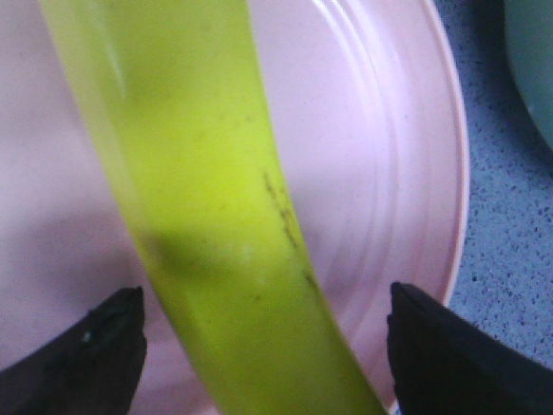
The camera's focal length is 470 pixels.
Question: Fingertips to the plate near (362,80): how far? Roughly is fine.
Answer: roughly 9 cm

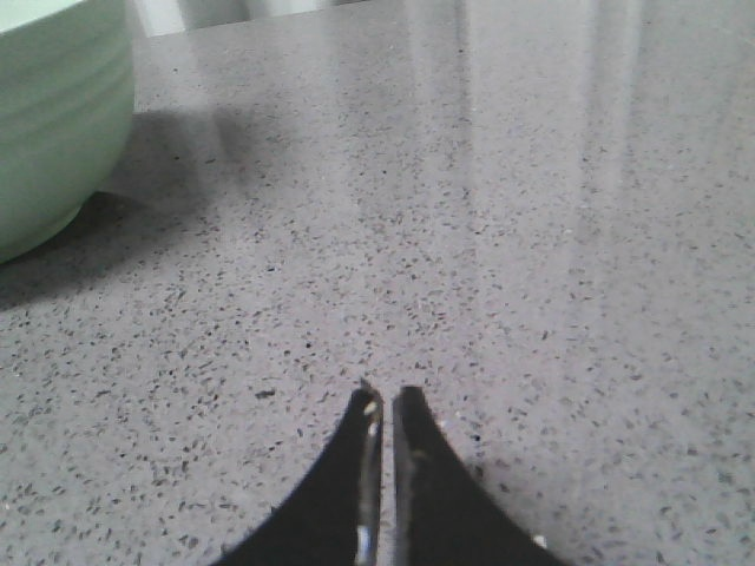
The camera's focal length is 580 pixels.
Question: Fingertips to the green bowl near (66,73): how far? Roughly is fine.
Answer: roughly 18 cm

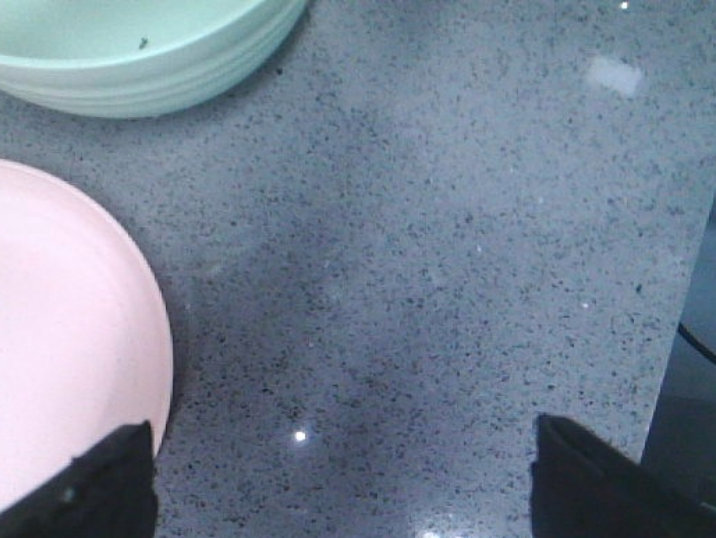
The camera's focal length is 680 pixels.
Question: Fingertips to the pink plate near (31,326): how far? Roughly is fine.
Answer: roughly 23 cm

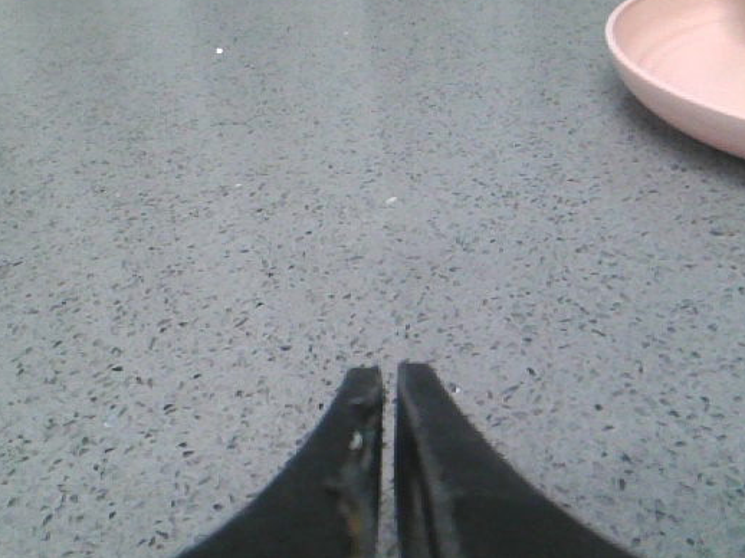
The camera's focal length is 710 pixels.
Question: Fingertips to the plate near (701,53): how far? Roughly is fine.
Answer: roughly 28 cm

